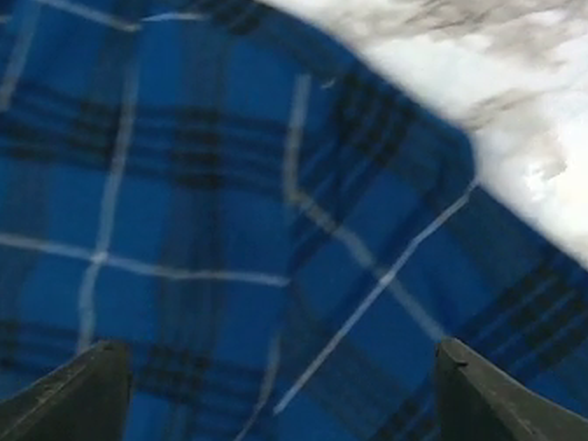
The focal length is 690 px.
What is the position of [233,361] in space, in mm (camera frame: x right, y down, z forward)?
(-30, 71, 341)

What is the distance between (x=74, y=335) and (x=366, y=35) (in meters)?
0.212

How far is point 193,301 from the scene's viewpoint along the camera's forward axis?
1.133 ft

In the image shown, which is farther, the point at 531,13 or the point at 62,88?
the point at 62,88

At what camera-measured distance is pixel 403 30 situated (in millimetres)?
324

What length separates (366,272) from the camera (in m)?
0.316

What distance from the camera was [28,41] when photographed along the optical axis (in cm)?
34.9

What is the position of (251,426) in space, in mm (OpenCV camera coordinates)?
(-21, 102, 336)

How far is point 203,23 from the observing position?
1.116 feet

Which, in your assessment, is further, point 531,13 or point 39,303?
point 39,303

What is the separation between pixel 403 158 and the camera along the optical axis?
0.313m

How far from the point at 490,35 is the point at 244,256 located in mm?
152

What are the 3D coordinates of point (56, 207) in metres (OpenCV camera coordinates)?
(-0.125, -0.007, 0.365)

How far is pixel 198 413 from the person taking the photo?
34.4cm

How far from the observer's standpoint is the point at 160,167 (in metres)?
0.347

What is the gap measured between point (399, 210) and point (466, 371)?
0.197 meters

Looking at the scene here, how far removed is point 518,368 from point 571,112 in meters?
0.116

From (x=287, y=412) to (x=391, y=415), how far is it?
0.166ft

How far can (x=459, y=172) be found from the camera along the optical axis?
30.7cm

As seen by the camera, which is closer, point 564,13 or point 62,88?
point 564,13

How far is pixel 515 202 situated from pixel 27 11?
0.834 ft
